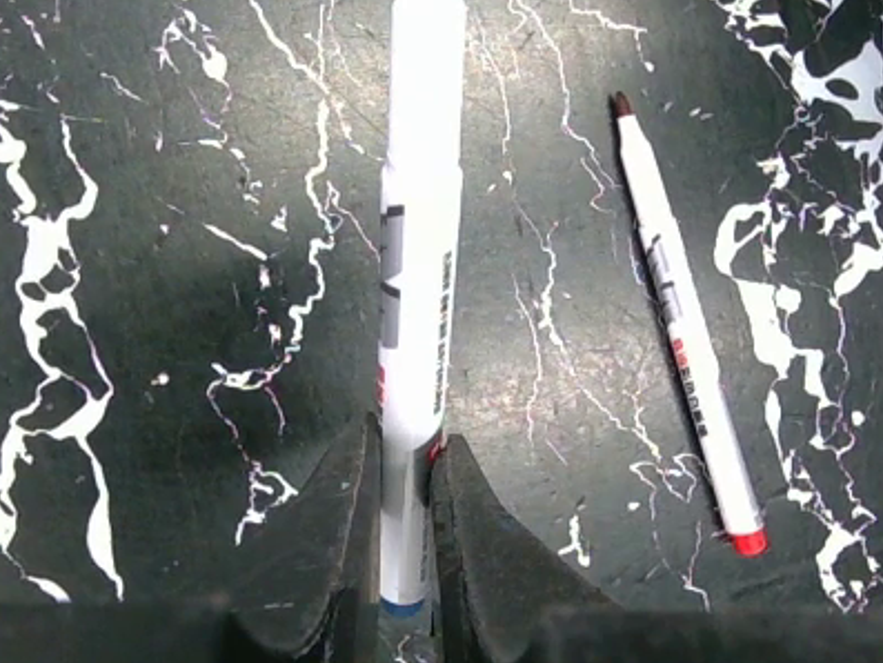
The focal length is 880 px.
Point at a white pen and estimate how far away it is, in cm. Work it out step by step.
Pixel: (659, 230)
Endpoints: (619, 94), (752, 555)
Size in the image = sqrt((752 - 619)^2 + (555 - 94)^2) = 480 px
True size: about 13.5 cm
Depth = focal length * true size / size in the image = 880 * 13.5 / 480 = 24.8 cm
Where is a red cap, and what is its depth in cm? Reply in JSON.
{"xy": [752, 546], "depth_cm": 24.8}
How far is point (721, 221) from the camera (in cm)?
24.1
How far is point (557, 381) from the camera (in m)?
0.243
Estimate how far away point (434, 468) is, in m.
0.137
